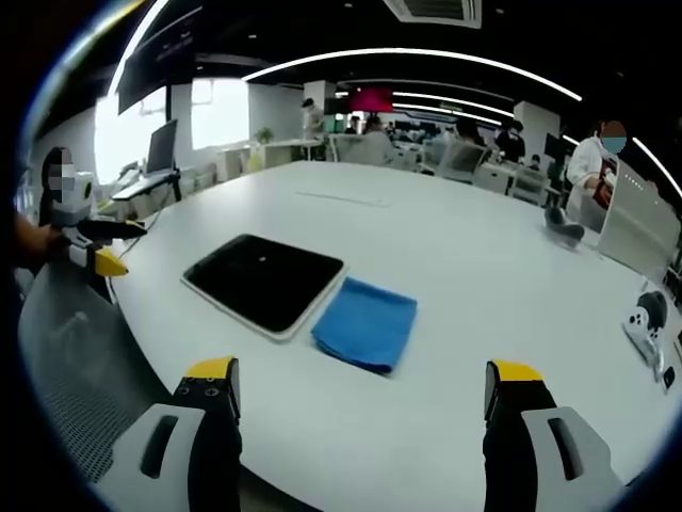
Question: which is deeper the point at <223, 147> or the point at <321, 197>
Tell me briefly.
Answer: The farther one is the point at <223, 147>.

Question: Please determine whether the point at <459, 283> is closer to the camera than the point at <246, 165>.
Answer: yep

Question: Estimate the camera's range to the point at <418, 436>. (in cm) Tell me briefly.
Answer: That's 13.4 cm.

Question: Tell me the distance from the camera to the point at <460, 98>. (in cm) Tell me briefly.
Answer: I'd estimate 412.2 cm.

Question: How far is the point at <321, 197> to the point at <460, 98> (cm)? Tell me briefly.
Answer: Somewhere around 595.2 cm.

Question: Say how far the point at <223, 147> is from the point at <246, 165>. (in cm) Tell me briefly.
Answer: I get 94.7 cm.

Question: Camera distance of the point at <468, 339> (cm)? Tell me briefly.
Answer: It's 22.0 cm away.

